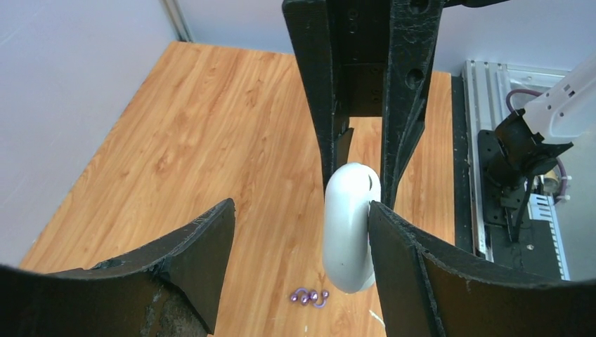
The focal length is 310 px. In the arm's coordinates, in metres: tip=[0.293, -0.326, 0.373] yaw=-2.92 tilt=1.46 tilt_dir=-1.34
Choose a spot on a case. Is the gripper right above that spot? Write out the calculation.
Case: at (349, 228)
Going straight down, the gripper lands at: (321, 311)
Gap right in the picture ≈ 0.023 m
Gap up in the picture ≈ -0.010 m (measured in the arm's xy plane; from this camera angle, the point appears above the landing spot)
Picture right, in the arm's axes = (cos(yaw), sin(yaw)) = (cos(-2.92), sin(-2.92)) = (-0.976, -0.220)
Picture up, in the arm's axes = (-sin(yaw), cos(yaw)) = (0.220, -0.976)
Move = gap right × picture right + gap up × picture up = 0.023 × (-0.976, -0.220) + (-0.010) × (0.220, -0.976) = (-0.025, 0.005) m
Target = tip + move = (0.293, -0.326) + (-0.025, 0.005) = (0.268, -0.321) m
Distance to move = √((-0.025)² + 0.005²) = 0.025 m
Lined up (within 0.02 m)? 0.025 ≥ 0.02, so no
